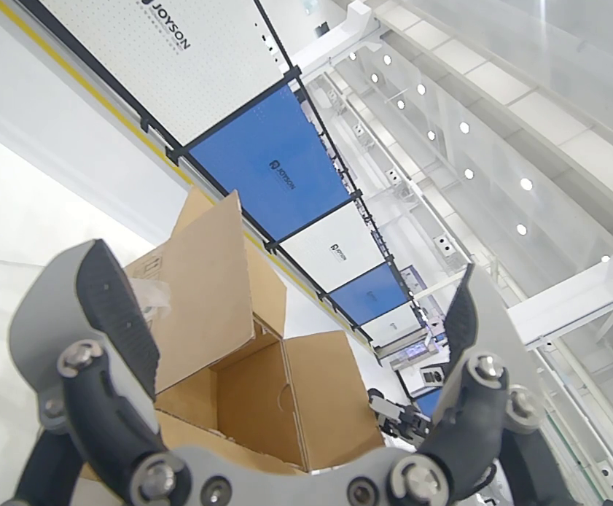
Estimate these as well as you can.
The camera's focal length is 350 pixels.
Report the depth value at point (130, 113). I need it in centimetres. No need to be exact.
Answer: It's 234 cm away.
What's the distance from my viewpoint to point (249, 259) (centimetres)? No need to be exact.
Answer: About 63 cm.
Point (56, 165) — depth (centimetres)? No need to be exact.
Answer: Somewhere near 144 cm.
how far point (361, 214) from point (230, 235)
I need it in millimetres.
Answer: Straight line: 3557 mm.
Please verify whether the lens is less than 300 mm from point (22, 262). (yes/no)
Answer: No.
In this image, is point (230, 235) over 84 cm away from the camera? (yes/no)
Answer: No.
